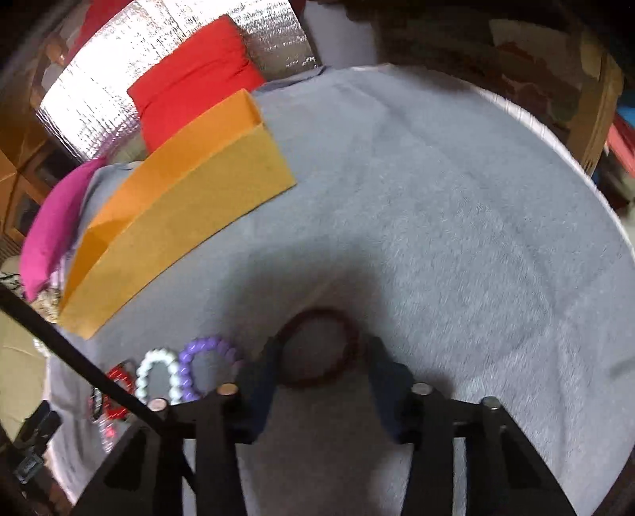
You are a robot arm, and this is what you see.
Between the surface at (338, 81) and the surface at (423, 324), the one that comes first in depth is the surface at (423, 324).
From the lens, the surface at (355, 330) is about 13.4 centimetres away.
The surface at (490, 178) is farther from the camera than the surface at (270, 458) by 3.7 centimetres.
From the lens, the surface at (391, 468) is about 9.5 centimetres away.
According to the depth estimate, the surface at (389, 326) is 13.0 centimetres from the camera.
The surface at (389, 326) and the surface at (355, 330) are 1.9 centimetres apart.
